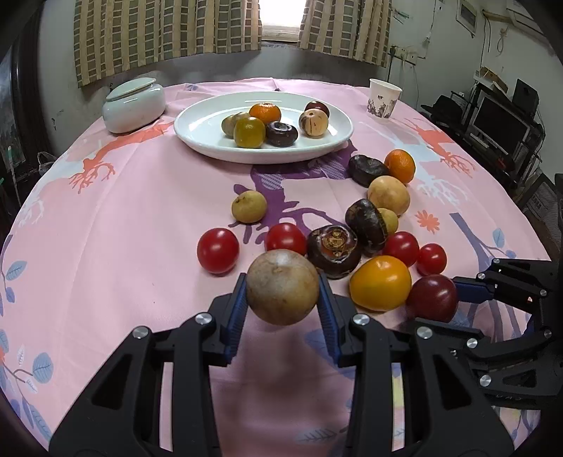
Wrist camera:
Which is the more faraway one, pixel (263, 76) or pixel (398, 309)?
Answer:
pixel (263, 76)
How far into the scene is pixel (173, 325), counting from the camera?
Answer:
roughly 0.117 m
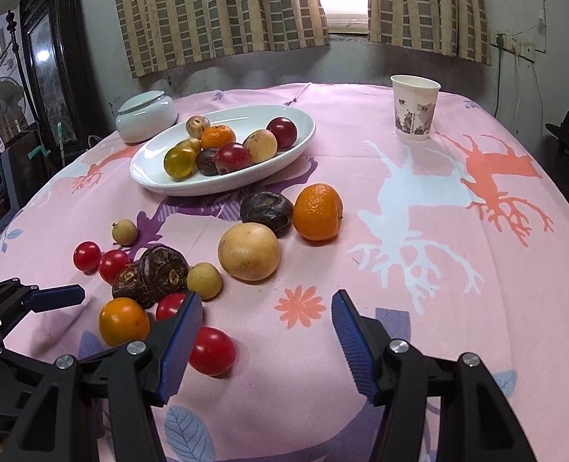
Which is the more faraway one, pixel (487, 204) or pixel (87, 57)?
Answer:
pixel (87, 57)
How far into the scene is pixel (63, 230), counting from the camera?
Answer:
roughly 0.266 m
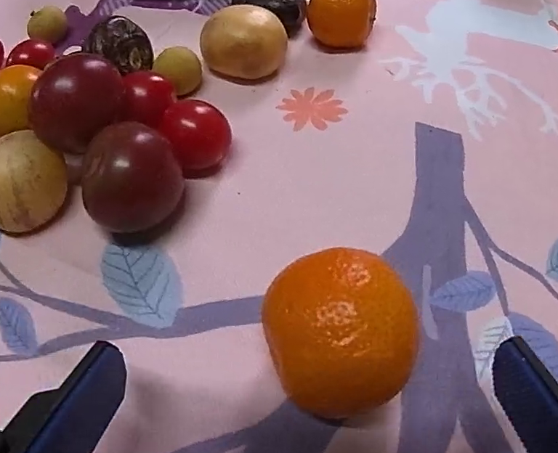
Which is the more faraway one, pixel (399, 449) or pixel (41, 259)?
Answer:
pixel (41, 259)
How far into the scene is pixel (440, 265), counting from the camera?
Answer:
roughly 0.158 m
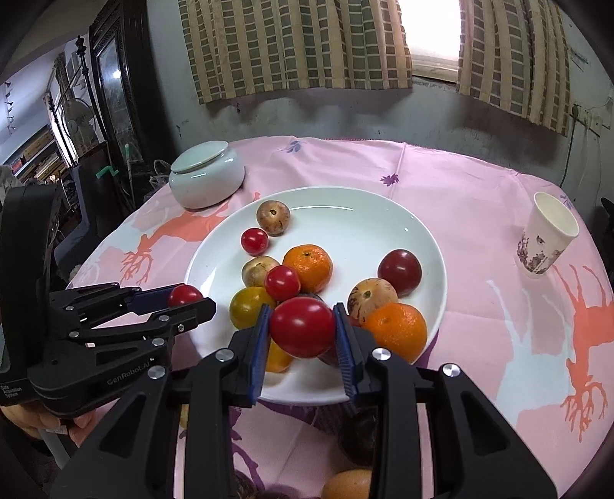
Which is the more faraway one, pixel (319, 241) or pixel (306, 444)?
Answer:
pixel (319, 241)
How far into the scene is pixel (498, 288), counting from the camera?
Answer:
roughly 0.186 m
